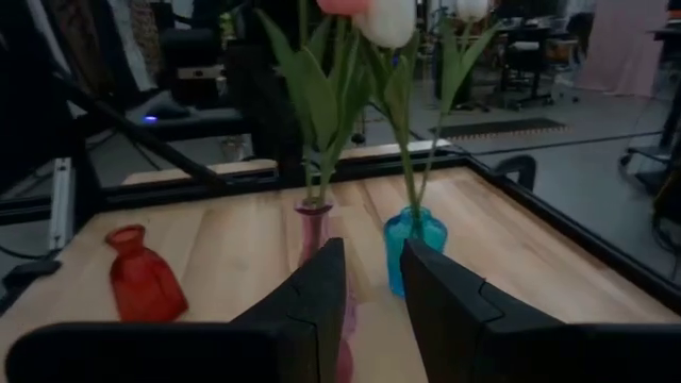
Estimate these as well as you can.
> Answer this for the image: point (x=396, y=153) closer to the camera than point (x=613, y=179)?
yes
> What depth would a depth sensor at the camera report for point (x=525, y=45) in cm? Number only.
400.1
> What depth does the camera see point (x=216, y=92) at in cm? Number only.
29.7
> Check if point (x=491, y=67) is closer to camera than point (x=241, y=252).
no
